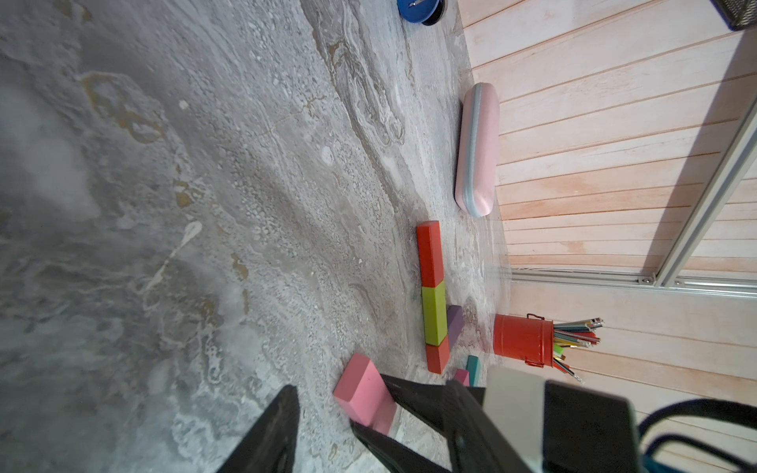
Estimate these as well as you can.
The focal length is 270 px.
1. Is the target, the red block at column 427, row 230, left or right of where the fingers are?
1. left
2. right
2. right
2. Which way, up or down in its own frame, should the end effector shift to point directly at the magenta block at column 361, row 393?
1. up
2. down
2. down
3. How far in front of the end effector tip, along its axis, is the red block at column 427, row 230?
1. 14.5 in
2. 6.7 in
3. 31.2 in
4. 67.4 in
2. 6.7 in
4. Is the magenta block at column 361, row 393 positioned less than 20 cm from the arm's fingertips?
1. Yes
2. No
1. Yes
